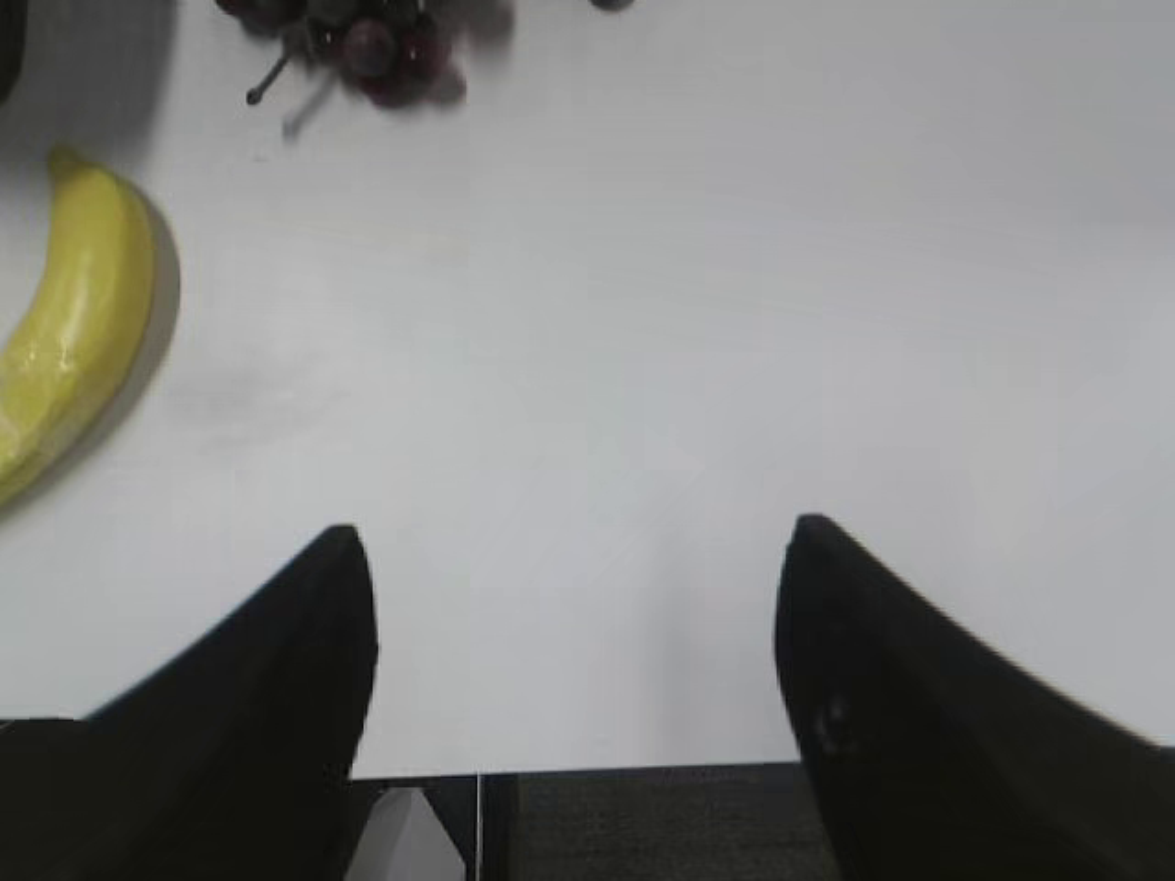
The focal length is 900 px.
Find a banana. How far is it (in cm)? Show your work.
Location: (70, 349)
Endpoints: (41, 472), (113, 176)
Span in the image = √((113 - 41)² + (472 - 176)²) = 305 px
Physical span ≈ 10.2 cm
Distance from the camera = focal length · physical span / span in the image = 900 · 10.2 / 305 = 30.1 cm
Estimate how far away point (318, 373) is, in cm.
32.8
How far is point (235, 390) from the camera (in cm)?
32.6
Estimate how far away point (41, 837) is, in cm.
5.8
